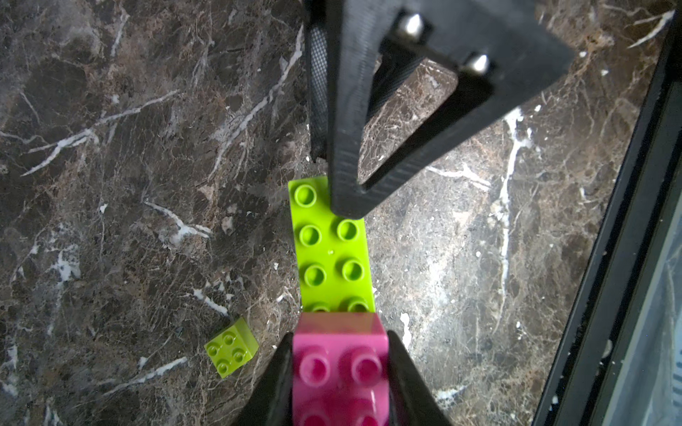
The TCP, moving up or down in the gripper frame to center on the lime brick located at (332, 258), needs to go 0.9 in up.
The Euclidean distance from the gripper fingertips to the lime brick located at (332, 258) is 1.2 in.
